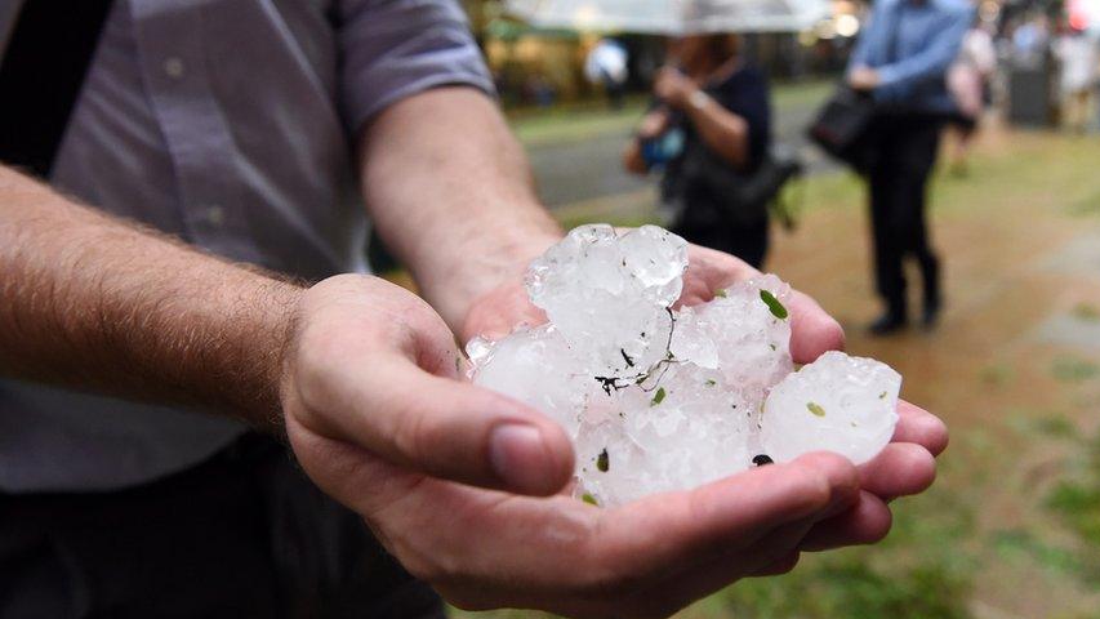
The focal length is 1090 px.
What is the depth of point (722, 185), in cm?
364.9
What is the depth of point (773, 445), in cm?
167.0
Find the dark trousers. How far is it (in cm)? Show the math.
Position in the image: (900, 203)
Opposite edges: (900, 314), (903, 115)
Apparent span = sqrt((903 - 900)**2 + (314 - 115)**2) = 199 px
Actual span ~ 79.6 cm
Depth = focal length * actual span / apparent span = 1090 * 79.6 / 199 = 436.0 cm
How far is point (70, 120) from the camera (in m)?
1.71
